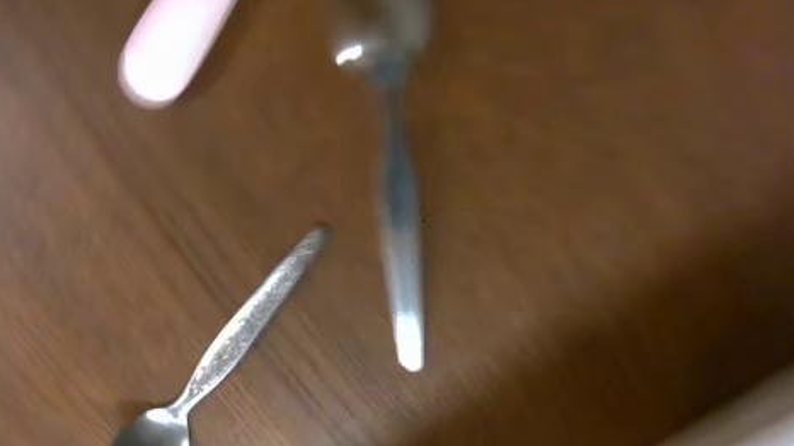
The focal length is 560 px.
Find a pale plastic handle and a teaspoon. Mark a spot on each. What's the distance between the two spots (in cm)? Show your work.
Pale plastic handle: pixel (183, 34), depth ≈ 16.7 cm
Teaspoon: pixel (210, 377), depth ≈ 20.8 cm
Gap in the image plane ≈ 11.0 cm
Depth gap = 20.8 - 16.7 = 4.1 cm
Distance = sqrt(gap in the image plane^2 + depth gap^2) = sqrt(11.0^2 + 4.1^2) = 11.7 cm
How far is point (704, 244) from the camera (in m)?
0.19
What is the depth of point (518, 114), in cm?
18.0
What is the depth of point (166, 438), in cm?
21.6
